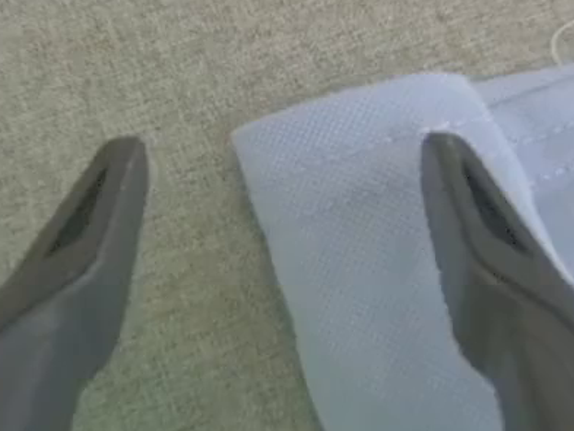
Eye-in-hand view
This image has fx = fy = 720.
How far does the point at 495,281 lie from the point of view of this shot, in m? 0.086 m
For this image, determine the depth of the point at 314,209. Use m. 0.123 m
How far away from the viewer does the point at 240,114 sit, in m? 0.124 m
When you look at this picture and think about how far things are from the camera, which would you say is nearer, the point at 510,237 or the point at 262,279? the point at 510,237
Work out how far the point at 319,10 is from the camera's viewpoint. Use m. 0.128 m
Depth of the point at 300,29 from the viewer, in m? 0.127 m
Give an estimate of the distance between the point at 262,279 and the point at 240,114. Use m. 0.029 m
